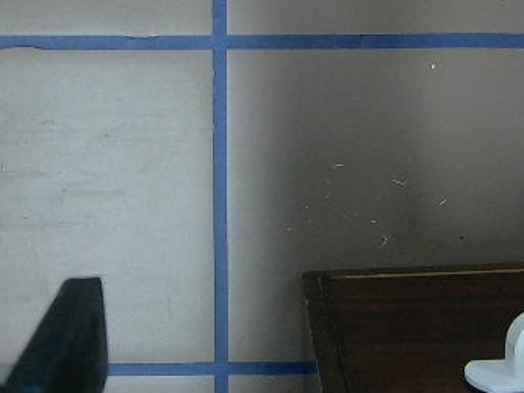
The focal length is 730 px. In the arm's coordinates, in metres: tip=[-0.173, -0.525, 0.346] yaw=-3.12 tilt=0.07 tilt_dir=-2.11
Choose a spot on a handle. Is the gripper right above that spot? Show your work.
Handle: at (510, 374)
Spot straight below the gripper: (279, 90)
Error right in the picture ≈ 0.105 m
Error up in the picture ≈ -0.119 m
Picture right, in the arm's axes = (cos(yaw), sin(yaw)) = (cos(-3.12), sin(-3.12)) = (-1.000, -0.022)
Picture up, in the arm's axes = (-sin(yaw), cos(yaw)) = (0.022, -1.000)
Move = error right · picture right + error up · picture up = 0.105 · (-1.000, -0.022) + (-0.119) · (0.022, -1.000) = (-0.108, 0.117) m
New position = tip + move = (-0.173, -0.525) + (-0.108, 0.117) = (-0.281, -0.408) m
Distance to move = √((-0.108)² + 0.117²) = 0.159 m
Lined up (within 0.02 m)? 0.159 ≥ 0.02, so no
